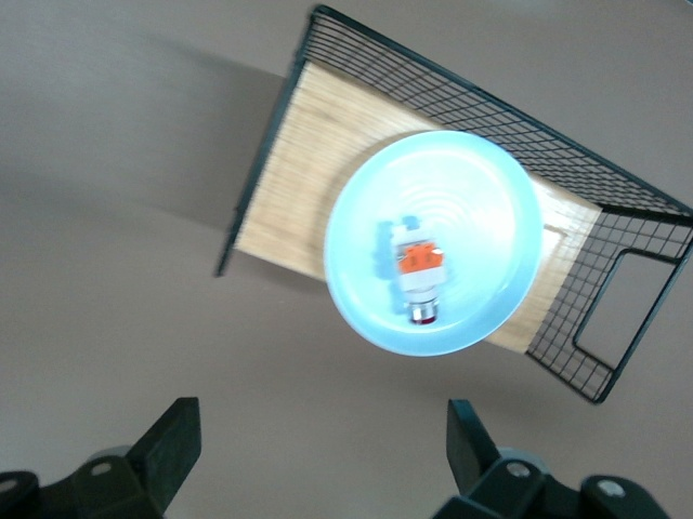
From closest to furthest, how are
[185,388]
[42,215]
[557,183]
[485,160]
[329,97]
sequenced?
[329,97]
[485,160]
[557,183]
[42,215]
[185,388]

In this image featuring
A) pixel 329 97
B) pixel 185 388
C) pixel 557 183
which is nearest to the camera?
pixel 329 97

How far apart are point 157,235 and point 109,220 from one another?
5.0 cm

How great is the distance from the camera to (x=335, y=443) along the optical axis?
1.888ft

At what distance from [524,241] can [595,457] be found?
0.52 metres

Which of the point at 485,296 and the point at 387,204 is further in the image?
the point at 485,296

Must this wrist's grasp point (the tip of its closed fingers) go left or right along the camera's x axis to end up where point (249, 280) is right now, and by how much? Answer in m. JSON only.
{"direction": "left", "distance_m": 0.108}

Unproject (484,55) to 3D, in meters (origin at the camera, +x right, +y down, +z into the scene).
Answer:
(0.154, -0.238, 0.475)

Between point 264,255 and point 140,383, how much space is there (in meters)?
0.29

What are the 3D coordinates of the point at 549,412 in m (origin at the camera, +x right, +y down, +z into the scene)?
(0.301, 0.224, 0.629)

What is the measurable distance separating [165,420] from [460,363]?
0.50m

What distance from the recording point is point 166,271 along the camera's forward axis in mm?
475

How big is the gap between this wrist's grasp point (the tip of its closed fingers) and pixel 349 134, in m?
0.22

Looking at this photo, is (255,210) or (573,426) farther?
(573,426)

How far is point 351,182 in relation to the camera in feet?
1.02

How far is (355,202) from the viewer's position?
0.33 m

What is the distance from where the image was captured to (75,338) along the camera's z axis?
1.561 feet

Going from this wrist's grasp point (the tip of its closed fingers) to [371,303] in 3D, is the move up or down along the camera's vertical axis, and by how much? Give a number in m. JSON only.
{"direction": "up", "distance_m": 0.029}

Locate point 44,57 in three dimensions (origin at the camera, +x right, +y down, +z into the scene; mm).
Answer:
(-294, -199, 402)

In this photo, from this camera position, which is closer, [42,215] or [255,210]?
[255,210]

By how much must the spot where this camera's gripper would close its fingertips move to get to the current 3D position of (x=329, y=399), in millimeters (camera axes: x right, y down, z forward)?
(-16, 118, 391)

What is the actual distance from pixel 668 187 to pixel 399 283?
1.507 ft

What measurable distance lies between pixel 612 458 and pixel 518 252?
535mm

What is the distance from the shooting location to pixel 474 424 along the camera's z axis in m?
0.13

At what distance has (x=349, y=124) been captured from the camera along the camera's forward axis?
317 mm

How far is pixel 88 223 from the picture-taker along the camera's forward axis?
447mm

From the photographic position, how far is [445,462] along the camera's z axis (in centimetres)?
61.8
